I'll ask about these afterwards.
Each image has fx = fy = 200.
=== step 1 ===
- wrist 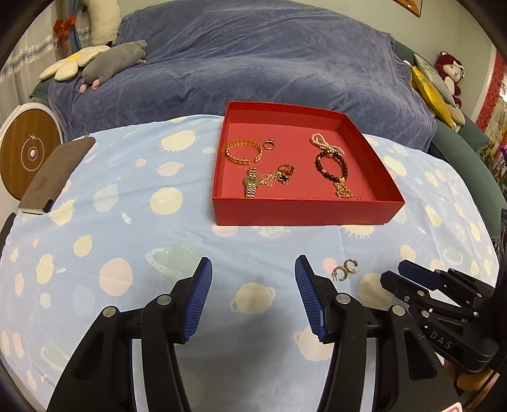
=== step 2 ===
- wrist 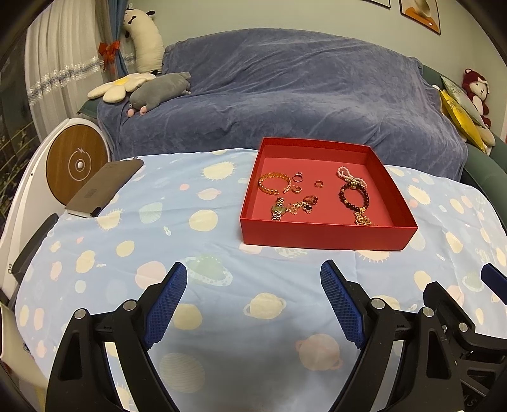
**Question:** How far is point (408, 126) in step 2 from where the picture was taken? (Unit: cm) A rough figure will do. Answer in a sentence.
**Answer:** Judging by eye, point (408, 126) in step 2 is 68 cm from the camera.

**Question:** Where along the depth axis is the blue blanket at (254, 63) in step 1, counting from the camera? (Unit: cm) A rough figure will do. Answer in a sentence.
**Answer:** The blue blanket at (254, 63) in step 1 has a depth from the camera of 69 cm.

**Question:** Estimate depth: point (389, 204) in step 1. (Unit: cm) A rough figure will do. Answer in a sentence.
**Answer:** Looking through the camera, point (389, 204) in step 1 is about 20 cm away.

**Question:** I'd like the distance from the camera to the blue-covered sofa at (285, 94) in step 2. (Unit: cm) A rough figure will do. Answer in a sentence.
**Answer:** The camera sees the blue-covered sofa at (285, 94) in step 2 at a depth of 89 cm.

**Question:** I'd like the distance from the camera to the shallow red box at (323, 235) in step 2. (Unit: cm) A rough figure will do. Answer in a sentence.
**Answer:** The estimated depth of the shallow red box at (323, 235) in step 2 from the camera is 23 cm.

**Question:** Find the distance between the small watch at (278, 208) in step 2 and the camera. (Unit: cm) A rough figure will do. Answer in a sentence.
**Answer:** The camera sees the small watch at (278, 208) in step 2 at a depth of 29 cm.

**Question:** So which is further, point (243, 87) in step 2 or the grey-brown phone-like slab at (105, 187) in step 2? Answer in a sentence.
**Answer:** When point (243, 87) in step 2 and the grey-brown phone-like slab at (105, 187) in step 2 are compared by camera distance, the farther is point (243, 87) in step 2.

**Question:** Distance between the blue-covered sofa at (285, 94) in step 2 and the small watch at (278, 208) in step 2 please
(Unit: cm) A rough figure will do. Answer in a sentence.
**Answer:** The Euclidean distance from the blue-covered sofa at (285, 94) in step 2 to the small watch at (278, 208) in step 2 measures 86 cm.

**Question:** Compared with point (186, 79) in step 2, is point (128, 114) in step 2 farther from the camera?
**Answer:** no

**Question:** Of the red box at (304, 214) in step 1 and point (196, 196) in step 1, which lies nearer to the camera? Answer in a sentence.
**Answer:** Between the red box at (304, 214) in step 1 and point (196, 196) in step 1, the one more in the foreground is the red box at (304, 214) in step 1.

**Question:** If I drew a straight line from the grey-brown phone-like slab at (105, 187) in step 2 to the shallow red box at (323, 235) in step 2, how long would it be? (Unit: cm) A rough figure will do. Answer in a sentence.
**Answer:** The real-world distance between the grey-brown phone-like slab at (105, 187) in step 2 and the shallow red box at (323, 235) in step 2 is approximately 46 cm.

